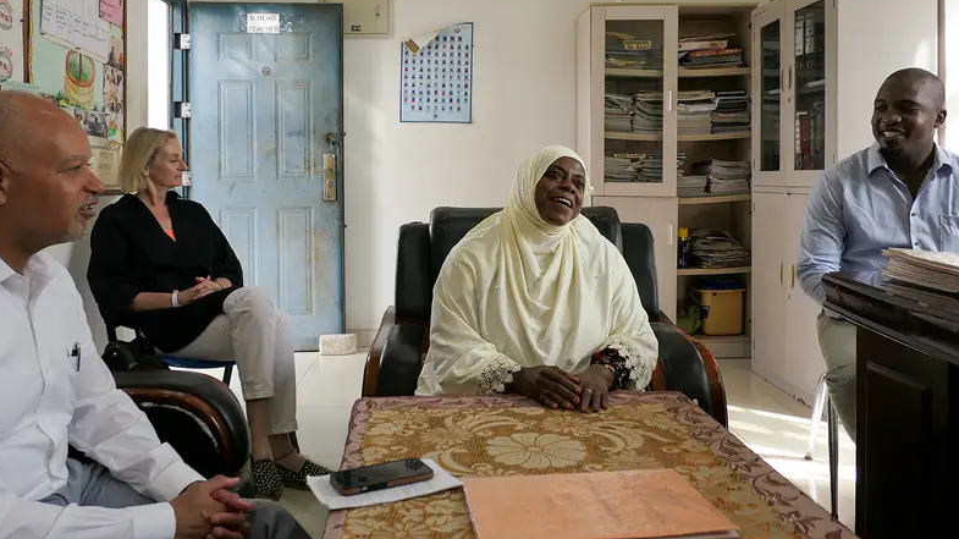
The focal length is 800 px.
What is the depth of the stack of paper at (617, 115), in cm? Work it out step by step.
Edge pixels: (618, 94), (618, 132)
Real span across the view ≈ 20.8 cm
Span in pixels = 132 - 94 = 38 px
Depth = focal length * real span / span in pixels = 800 * 20.8 / 38 = 437.9 cm
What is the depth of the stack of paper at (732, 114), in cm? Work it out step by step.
Edge pixels: (730, 90), (730, 133)
Real span across the view ≈ 23.8 cm
Span in pixels = 133 - 90 = 43 px
Depth = focal length * real span / span in pixels = 800 * 23.8 / 43 = 442.8 cm
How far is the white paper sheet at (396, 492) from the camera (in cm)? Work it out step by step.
Edge pixels: (313, 495), (449, 474)
Real span across the view ≈ 19.6 cm
Span in pixels = sqrt((449 - 313)^2 + (495 - 474)^2) = 138 px
Depth = focal length * real span / span in pixels = 800 * 19.6 / 138 = 113.6 cm
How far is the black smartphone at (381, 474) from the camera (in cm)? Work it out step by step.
Edge pixels: (331, 486), (431, 468)
Real span across the view ≈ 14.8 cm
Span in pixels = sqrt((431 - 331)^2 + (486 - 468)^2) = 102 px
Depth = focal length * real span / span in pixels = 800 * 14.8 / 102 = 116.1 cm
